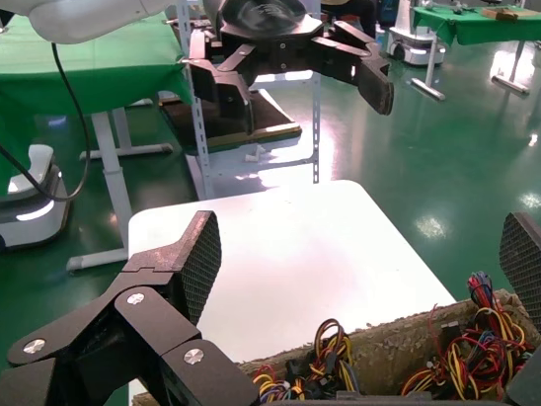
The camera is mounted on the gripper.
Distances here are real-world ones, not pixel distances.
Estimate the distance that separates the spot at (471, 121) and the spot at (446, 139).
Answer:
Around 0.37 meters.
Please tell me the depth of the spot at (471, 121) as seen from the camera.
Answer:
Around 2.89 meters.
How long would a straight line from the spot at (116, 188) to the spot at (285, 199) be?
Answer:
Around 0.77 meters.
